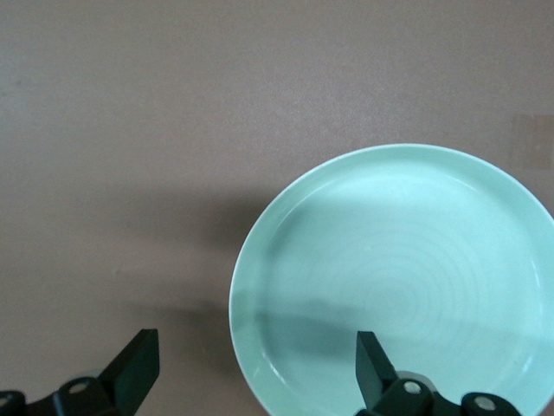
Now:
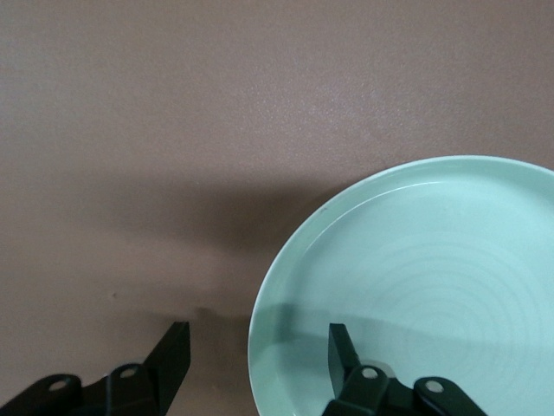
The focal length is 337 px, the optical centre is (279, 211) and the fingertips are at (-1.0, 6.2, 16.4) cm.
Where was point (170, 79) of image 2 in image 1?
[161, 88]
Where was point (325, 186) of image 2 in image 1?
[291, 174]
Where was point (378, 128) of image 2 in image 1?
[334, 124]
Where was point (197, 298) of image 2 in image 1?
[188, 291]
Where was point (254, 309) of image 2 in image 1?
[230, 292]
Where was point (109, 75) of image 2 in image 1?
[111, 86]
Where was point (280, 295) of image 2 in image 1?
[251, 279]
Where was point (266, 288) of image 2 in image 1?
[237, 275]
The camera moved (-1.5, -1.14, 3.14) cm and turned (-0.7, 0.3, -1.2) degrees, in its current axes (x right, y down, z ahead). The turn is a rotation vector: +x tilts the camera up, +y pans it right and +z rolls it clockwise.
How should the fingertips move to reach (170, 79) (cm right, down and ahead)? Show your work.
Same point in image 1: (161, 88)
Lens distortion: small
With the camera's turn undone = (161, 88) rotated by (0.7, -0.3, 1.2) degrees = (161, 81)
Parallax in x = 161 - 170 = -9 px, too small to triangulate
Depth: about 15.7 cm
Right of the camera = (x - centre x) * depth / focal length = (170 - 279) * 15.7 / 337 = -5.1 cm
Down from the camera = (y - centre y) * depth / focal length = (79 - 211) * 15.7 / 337 = -6.1 cm
From the fingertips = (right, down, depth) - fingertips = (-5.1, -6.1, 15.7) - (-1.0, 6.2, 16.4) = (-4.1, -12.3, -0.7) cm
Between the fingers? no
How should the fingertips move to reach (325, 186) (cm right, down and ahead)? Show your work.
Same point in image 1: (291, 174)
Lens distortion: small
With the camera's turn undone = (291, 174) rotated by (0.7, -0.3, 1.2) degrees = (290, 170)
Parallax in x = 290 - 325 = -35 px
Pixels from centre = 290 - 279 = 11 px
Depth = (focal length * move right - pixels from centre * move ahead) / parallax = (337 * (-1.5) - 11 * 3.14) / (-35) = (-505.5 - 34.54) / (-35) = -540.04 / (-35) = 15.4 cm
Right of the camera = (x - centre x) * depth / focal length = (325 - 279) * 15.4 / 337 = 2.1 cm
Down from the camera = (y - centre y) * depth / focal length = (186 - 211) * 15.4 / 337 = -1.1 cm
From the fingertips = (right, down, depth) - fingertips = (2.1, -1.1, 15.4) - (-1.0, 6.2, 16.4) = (3.1, -7.3, -1.0) cm
Between the fingers? no
